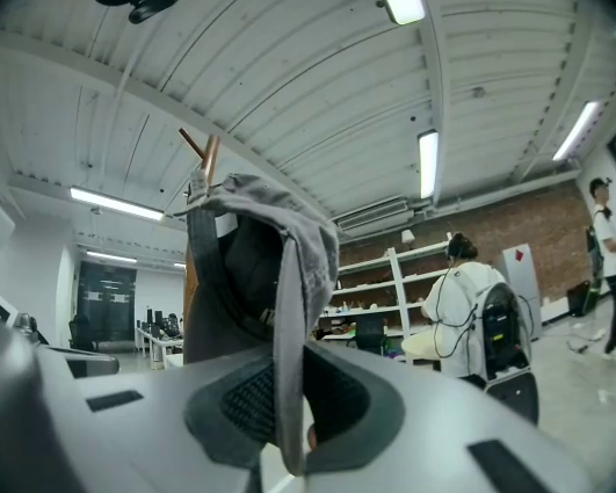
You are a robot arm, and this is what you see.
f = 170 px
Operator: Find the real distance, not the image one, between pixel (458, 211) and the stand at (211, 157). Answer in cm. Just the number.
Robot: 386
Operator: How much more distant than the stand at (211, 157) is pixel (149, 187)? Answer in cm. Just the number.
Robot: 140
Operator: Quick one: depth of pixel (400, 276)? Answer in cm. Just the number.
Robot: 263
